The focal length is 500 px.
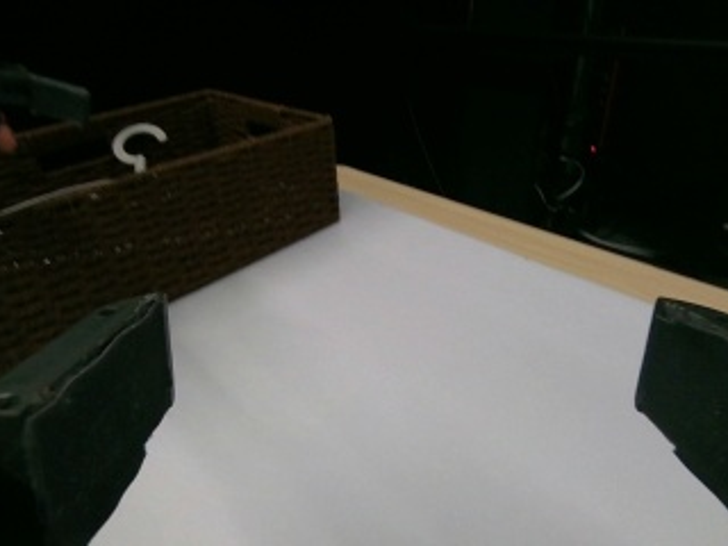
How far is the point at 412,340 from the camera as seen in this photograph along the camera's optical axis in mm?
399

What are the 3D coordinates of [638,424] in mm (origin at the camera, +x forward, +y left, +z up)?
(314, -173, -96)

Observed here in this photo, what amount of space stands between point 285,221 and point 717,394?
47.5 cm

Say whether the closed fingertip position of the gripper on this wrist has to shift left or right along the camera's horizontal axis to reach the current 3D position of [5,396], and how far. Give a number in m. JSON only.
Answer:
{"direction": "left", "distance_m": 0.050}

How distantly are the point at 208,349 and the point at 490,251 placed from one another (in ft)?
0.942

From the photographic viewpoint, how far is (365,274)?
1.594 ft

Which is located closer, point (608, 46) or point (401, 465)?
point (401, 465)

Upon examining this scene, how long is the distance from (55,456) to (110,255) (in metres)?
0.388

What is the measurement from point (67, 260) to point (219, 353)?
140 mm

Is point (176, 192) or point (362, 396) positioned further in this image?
point (176, 192)

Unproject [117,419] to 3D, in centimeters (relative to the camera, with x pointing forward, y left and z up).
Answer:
(7.2, 3.7, -2.2)

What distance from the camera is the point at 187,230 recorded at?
446mm

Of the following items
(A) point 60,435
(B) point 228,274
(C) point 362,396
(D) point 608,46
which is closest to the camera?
(A) point 60,435

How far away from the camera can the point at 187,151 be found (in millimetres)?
688

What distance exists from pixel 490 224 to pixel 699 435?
53.5cm

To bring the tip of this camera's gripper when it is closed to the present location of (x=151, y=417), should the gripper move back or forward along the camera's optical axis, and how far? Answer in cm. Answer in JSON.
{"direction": "back", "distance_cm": 3.0}

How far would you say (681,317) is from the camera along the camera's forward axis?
3.23 inches

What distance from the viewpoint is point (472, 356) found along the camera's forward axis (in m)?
0.377

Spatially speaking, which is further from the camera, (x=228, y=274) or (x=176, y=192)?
(x=228, y=274)

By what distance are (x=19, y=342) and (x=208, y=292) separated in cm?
15.8

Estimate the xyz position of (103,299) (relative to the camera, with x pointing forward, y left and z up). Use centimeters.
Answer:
(41.2, 22.0, -2.2)

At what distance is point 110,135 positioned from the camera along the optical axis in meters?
0.608

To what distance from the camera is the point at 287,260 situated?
0.516 metres

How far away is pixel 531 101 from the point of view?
136.2 centimetres

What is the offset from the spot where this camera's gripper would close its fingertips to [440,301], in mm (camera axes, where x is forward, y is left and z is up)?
(326, -61, -19)

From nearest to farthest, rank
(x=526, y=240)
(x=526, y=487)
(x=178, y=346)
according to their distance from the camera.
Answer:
(x=526, y=487), (x=178, y=346), (x=526, y=240)

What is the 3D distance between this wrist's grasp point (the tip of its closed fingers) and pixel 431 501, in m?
0.210
